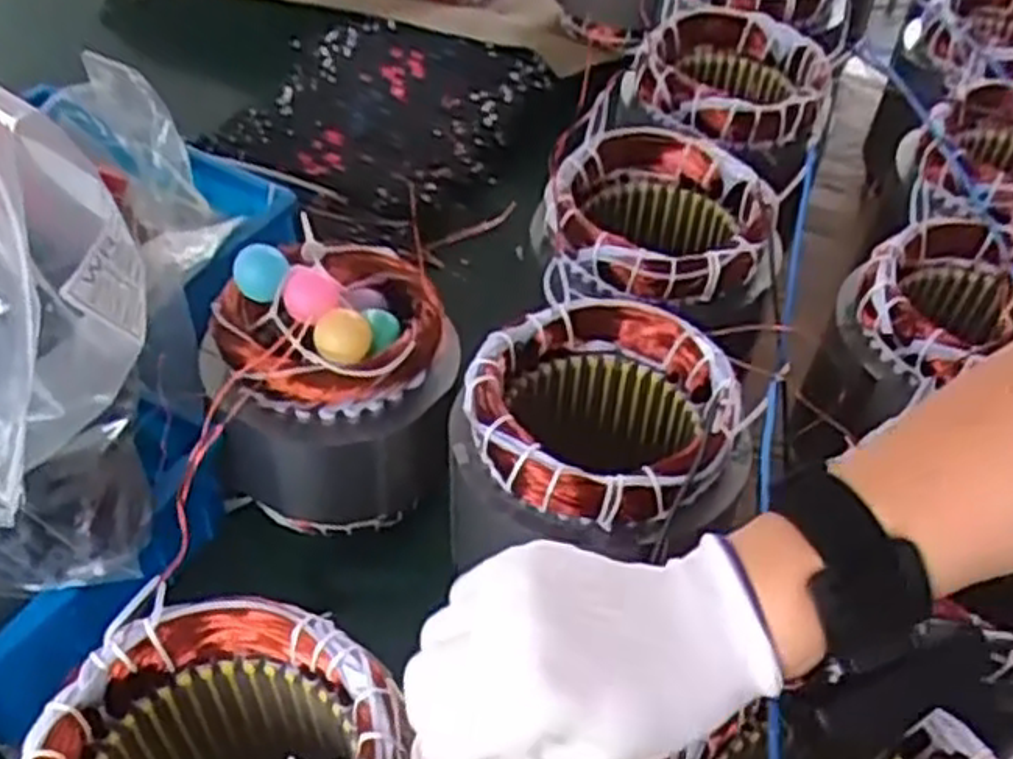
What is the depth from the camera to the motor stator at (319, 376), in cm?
59.6
